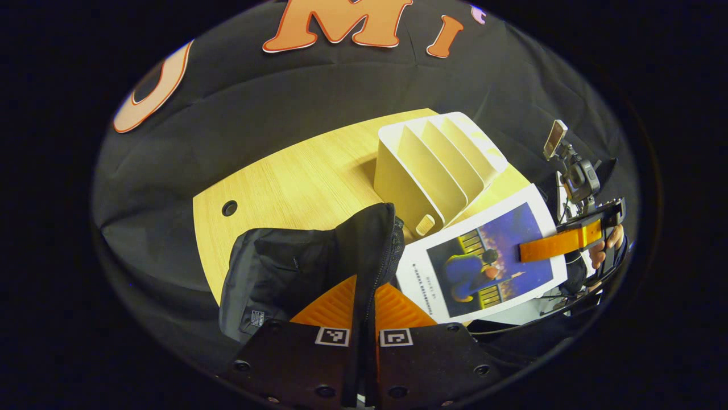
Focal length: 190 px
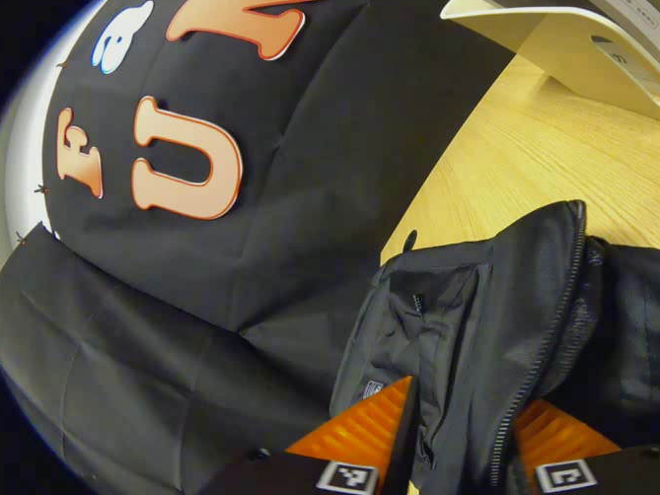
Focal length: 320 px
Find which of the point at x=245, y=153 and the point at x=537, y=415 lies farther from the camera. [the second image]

That would be the point at x=245, y=153.

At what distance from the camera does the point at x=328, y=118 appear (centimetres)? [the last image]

It's 57.1 cm away.

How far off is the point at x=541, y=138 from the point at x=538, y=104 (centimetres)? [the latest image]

Close to 8.1 cm.

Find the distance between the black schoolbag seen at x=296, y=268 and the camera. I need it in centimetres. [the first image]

Close to 31.0 cm.

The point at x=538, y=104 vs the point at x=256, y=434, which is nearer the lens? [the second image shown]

It looks like the point at x=538, y=104 is nearer.

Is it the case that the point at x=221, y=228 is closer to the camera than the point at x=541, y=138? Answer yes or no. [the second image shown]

No

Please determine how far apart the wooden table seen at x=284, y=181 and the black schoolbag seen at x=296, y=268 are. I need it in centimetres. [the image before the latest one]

Roughly 29.0 cm.

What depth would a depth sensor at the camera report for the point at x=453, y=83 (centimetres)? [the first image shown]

Looks like 57.2 cm.

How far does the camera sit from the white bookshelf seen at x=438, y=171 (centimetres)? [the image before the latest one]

Close to 35.2 cm.

